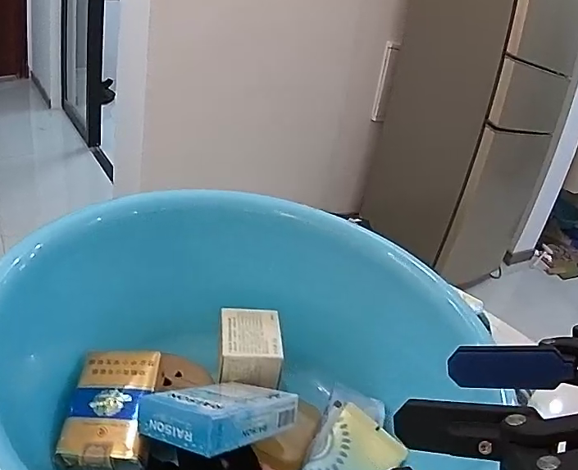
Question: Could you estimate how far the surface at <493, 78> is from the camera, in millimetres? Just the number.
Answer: 1500

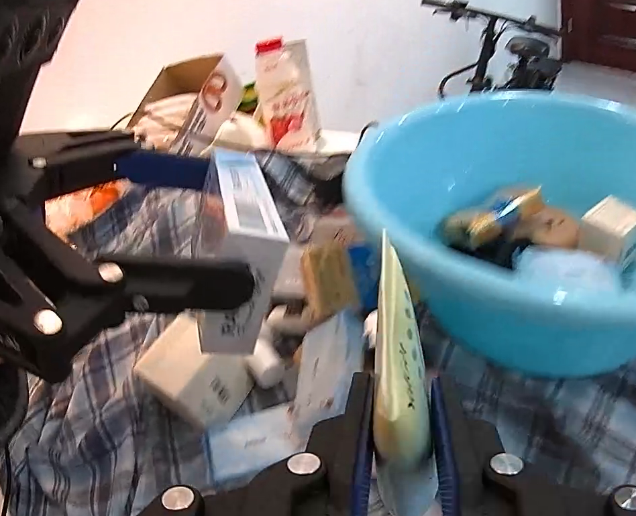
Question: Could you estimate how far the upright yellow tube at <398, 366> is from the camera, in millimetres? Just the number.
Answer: 97

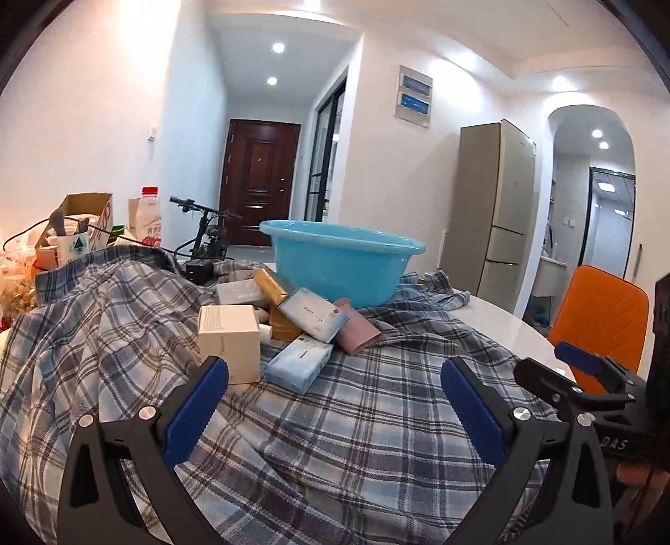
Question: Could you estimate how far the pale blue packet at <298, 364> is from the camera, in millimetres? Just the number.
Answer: 233

